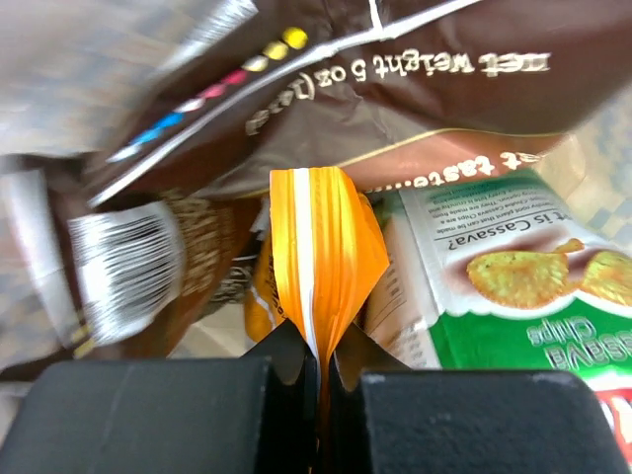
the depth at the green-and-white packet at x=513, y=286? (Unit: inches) 6.0in
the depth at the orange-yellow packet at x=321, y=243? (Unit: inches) 3.7in
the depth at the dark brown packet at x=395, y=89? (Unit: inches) 4.6in
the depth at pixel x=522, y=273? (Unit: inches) 6.1in
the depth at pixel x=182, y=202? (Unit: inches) 5.2in
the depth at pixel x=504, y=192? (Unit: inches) 7.6in
